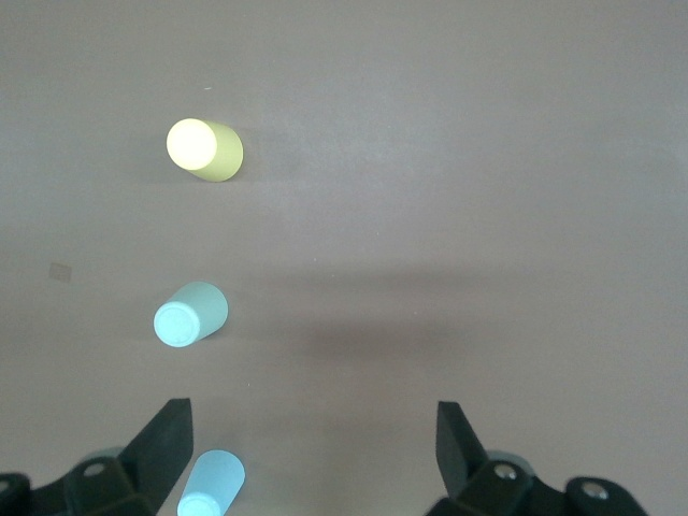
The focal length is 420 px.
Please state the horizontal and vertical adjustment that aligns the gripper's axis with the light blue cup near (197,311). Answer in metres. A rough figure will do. Left: 0.16 m, down: 0.04 m
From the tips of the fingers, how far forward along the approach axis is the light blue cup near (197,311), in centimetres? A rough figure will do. 33 cm
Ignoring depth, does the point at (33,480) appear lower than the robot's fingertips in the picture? Yes
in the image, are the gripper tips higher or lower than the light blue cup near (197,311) Lower
